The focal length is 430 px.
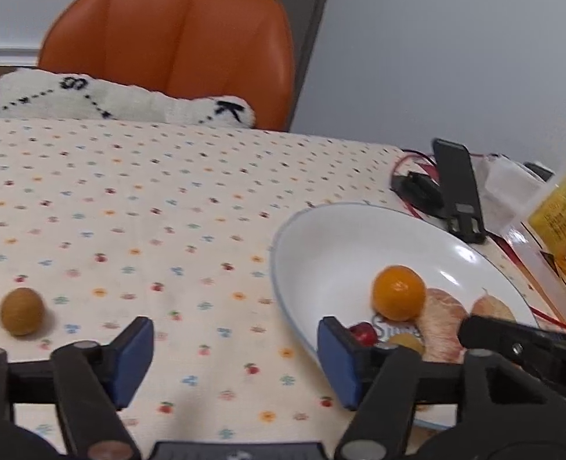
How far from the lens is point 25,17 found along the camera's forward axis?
123.1cm

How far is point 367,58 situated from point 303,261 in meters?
1.322

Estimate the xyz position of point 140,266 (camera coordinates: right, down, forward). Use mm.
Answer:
(-94, 25, 274)

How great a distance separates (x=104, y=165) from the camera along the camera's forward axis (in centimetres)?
36.5

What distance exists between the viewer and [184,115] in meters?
0.681

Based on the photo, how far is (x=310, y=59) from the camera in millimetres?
1764

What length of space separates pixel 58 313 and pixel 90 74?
24.66 inches

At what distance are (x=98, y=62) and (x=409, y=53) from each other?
941mm

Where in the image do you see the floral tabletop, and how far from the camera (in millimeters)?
[97,213], 306 millimeters

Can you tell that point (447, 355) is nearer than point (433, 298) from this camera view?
Yes

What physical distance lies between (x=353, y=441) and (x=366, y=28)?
1574 millimetres

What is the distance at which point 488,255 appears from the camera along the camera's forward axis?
1.390 feet

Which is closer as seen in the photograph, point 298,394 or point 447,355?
point 298,394

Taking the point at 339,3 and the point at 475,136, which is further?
the point at 339,3

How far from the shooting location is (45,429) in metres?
0.163

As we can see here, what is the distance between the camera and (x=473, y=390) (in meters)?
0.080

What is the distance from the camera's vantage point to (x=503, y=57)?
929mm

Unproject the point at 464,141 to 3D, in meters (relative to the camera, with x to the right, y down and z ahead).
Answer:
(0.489, -0.232, 1.069)
